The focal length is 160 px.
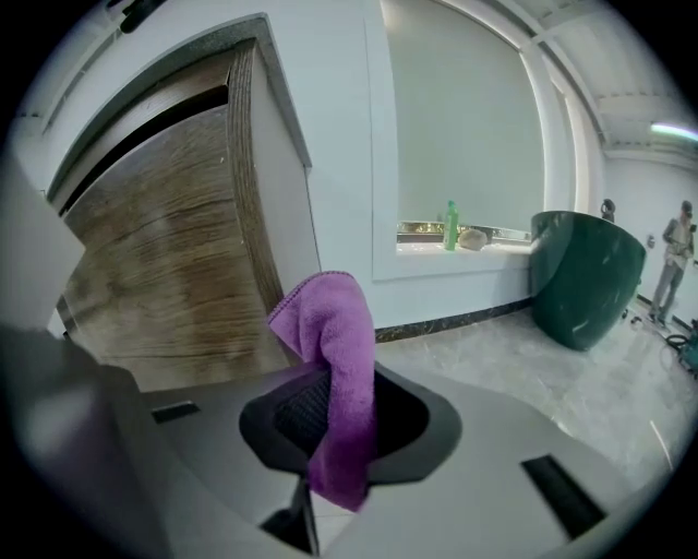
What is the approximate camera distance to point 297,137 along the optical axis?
274 millimetres

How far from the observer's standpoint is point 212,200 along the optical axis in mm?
86

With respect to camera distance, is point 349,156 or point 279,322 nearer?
point 279,322

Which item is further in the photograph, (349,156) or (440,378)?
(440,378)

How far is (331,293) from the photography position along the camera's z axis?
0.103 meters

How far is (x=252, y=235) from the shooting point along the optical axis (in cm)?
10.5

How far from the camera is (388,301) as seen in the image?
2.357 feet

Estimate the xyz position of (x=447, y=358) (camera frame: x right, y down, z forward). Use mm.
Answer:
(455, 374, 672)

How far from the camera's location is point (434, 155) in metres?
0.623

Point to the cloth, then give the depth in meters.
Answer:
[334, 359], 0.087 meters

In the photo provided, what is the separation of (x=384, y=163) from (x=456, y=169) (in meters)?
0.474

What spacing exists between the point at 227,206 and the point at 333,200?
1.624ft

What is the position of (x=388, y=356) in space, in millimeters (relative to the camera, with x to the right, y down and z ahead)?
(173, 356, 715)

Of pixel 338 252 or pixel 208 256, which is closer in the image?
pixel 208 256

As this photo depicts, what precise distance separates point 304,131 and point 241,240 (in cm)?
57.1

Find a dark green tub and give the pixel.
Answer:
(589, 280)

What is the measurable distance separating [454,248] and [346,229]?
58.1 cm

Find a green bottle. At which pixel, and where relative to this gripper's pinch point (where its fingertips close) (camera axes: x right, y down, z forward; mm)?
(448, 226), offset (496, -320, 632)

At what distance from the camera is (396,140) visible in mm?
469

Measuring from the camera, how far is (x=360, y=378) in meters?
0.082
